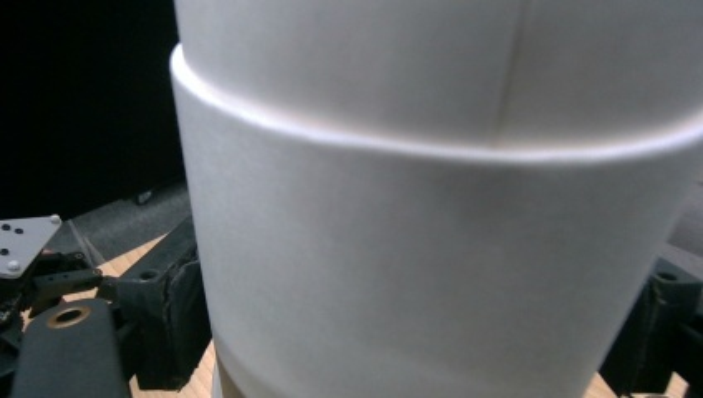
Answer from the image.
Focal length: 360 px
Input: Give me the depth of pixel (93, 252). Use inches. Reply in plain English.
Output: The estimated depth of pixel (93, 252) from the camera is 53.3 inches.
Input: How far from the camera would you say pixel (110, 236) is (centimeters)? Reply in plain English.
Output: Relative to the camera, pixel (110, 236) sits at a depth of 142.0 centimeters.
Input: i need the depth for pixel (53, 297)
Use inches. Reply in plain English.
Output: In this image, the depth of pixel (53, 297) is roughly 11.5 inches.
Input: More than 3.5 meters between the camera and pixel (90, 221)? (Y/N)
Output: N.
